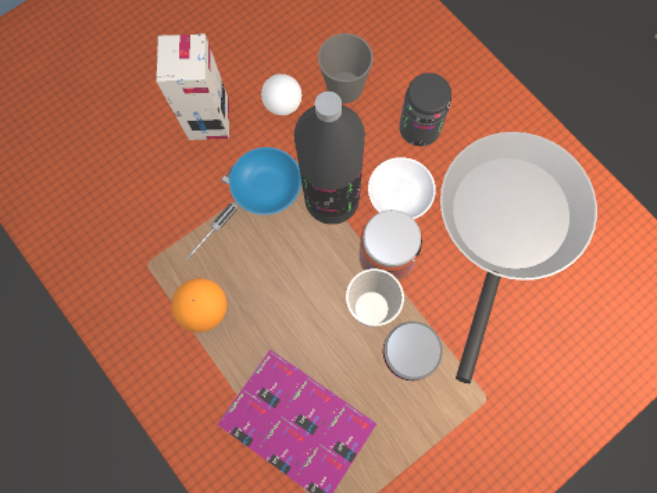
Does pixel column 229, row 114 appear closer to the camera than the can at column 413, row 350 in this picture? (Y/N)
N
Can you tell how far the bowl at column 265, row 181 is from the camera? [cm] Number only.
97.6
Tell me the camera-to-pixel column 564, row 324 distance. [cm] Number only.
91.2
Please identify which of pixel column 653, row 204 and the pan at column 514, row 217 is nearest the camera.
pan at column 514, row 217
